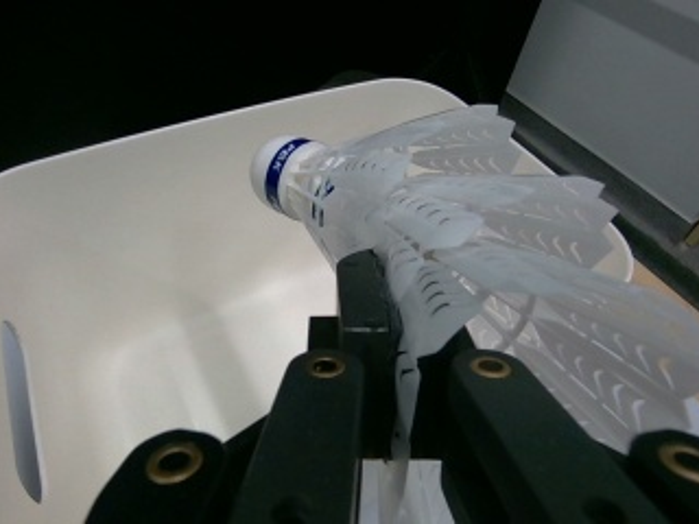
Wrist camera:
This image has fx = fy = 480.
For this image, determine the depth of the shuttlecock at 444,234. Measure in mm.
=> ~114 mm
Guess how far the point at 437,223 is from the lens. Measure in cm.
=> ~11.7 cm
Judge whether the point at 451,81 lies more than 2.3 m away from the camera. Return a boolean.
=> false
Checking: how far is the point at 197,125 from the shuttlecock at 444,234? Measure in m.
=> ~0.177 m
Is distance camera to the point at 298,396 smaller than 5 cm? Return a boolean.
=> false
